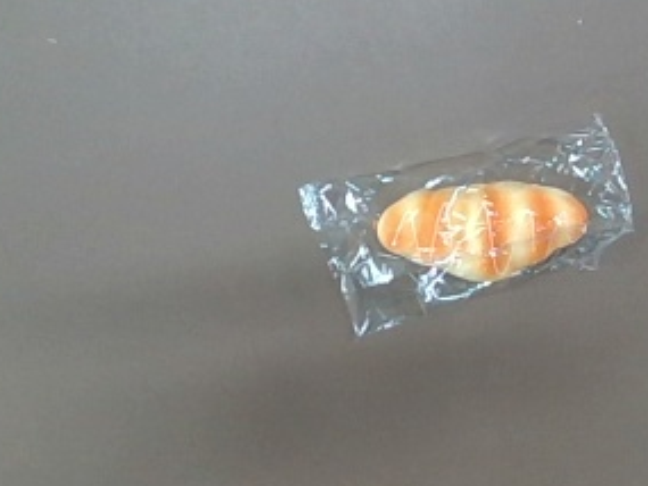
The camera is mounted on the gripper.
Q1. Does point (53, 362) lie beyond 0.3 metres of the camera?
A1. Yes

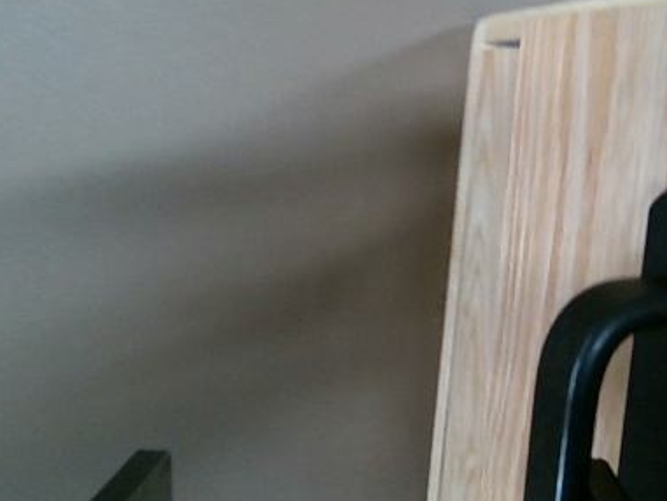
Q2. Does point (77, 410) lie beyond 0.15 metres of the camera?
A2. Yes

